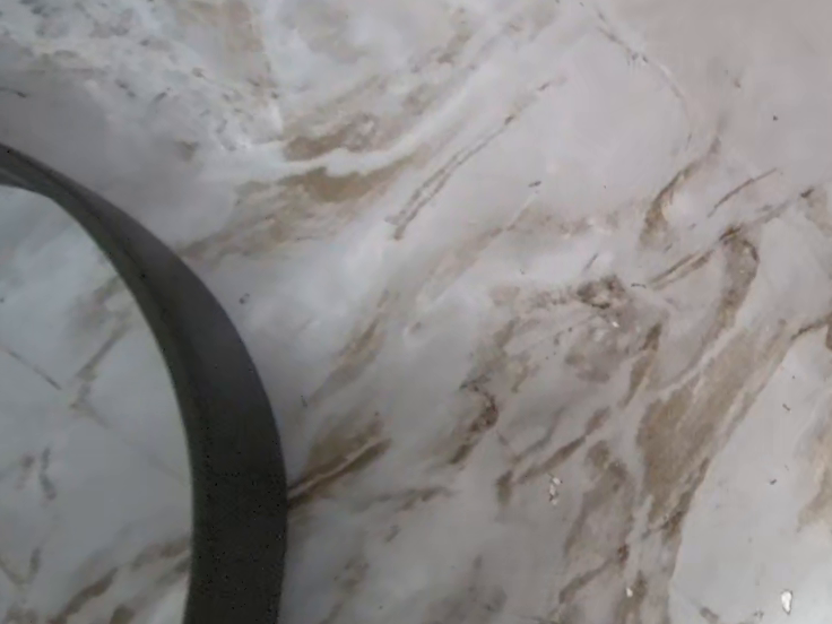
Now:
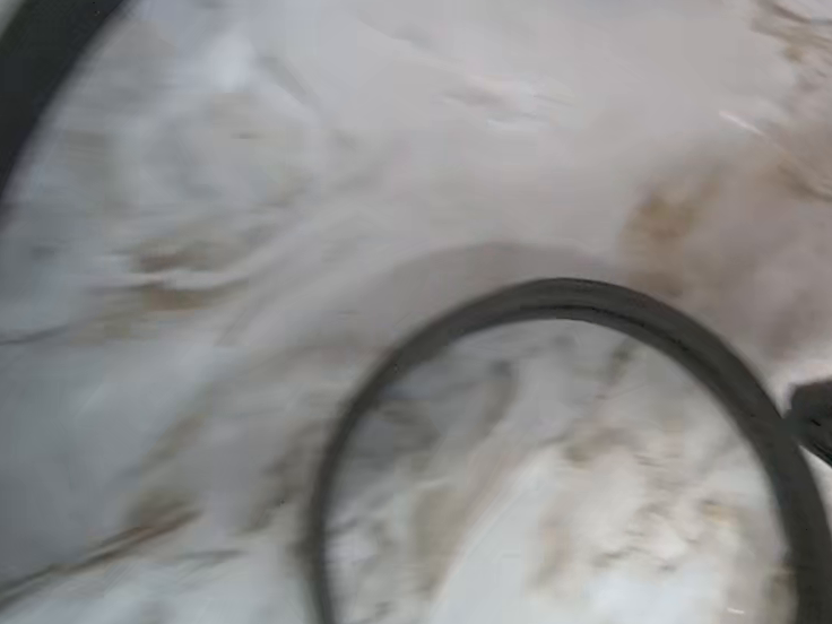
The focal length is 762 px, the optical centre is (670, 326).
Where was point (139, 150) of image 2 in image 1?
[279, 15]
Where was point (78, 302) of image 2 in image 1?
[233, 202]
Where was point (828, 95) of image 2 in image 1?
out of view
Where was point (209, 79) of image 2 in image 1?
out of view
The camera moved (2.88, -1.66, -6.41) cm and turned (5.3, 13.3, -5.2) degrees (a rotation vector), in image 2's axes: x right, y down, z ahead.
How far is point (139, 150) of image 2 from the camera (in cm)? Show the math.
In image 1: (279, 15)
Lens distortion: small, but non-square pixels can throw off triangulation
Estimated depth: about 23.6 cm
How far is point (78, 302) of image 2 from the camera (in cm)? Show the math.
In image 1: (233, 202)
Lens distortion: small
Without the rotation = (233, 202) rotated by (-5.3, -13.3, 5.2) degrees = (-21, 203)
Parallax in x = -21 - 78 = -99 px
Pixels from centre = -21 - 670 = -691 px
Depth = (focal length * move right - pixels from centre * move ahead) / parallax = (762 * 2.88 - (-691) * (-6.41)) / (-99) = (2194.56 - 4429.31) / (-99) = -2234.75 / (-99) = 22.6 cm
